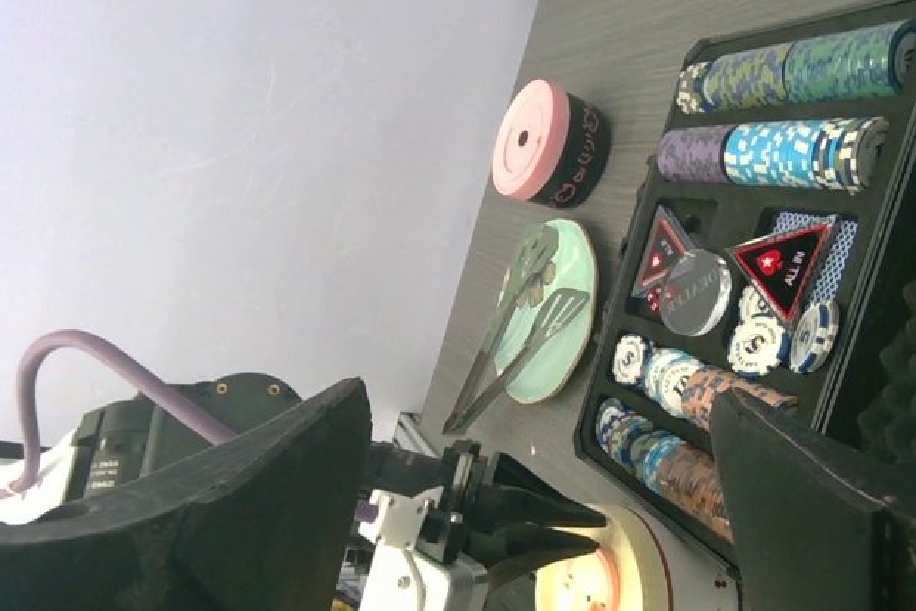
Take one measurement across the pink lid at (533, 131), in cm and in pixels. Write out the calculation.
Actual span ~ 11.6 cm
Edges: (512, 196), (549, 84)
Span in the image = sqrt((549 - 512)**2 + (196 - 84)**2) = 118 px
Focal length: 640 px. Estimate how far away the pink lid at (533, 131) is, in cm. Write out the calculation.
Distance = focal length * actual span / span in the image = 640 * 11.6 / 118 = 62.9 cm
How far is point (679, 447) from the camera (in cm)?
40.1
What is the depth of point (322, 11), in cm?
83.3
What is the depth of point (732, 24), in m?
0.528
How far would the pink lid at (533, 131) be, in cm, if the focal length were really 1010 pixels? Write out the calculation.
Distance = focal length * actual span / span in the image = 1010 * 11.6 / 118 = 99.3 cm
